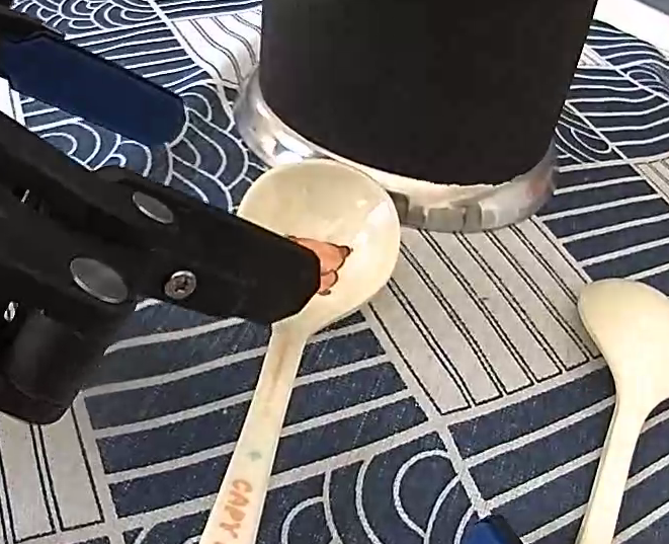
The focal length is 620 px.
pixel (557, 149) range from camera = 9.0 inches
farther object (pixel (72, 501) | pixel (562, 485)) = pixel (562, 485)
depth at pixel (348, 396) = 5.4 inches
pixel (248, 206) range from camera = 6.2 inches
